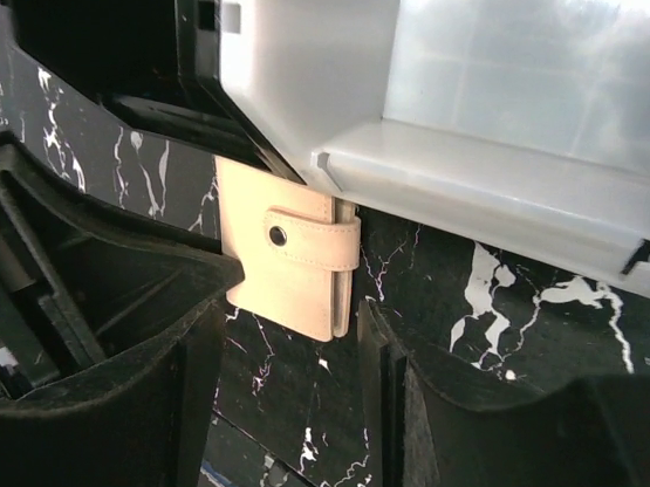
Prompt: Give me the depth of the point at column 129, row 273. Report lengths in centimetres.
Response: 19.9 cm.

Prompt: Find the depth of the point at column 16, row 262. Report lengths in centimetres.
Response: 16.4 cm.

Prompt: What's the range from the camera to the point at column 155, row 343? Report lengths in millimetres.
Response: 101 mm.

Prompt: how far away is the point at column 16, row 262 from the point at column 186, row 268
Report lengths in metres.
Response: 0.070 m.

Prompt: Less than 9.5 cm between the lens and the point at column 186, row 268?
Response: Nope.

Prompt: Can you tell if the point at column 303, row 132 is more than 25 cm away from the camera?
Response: Nope.

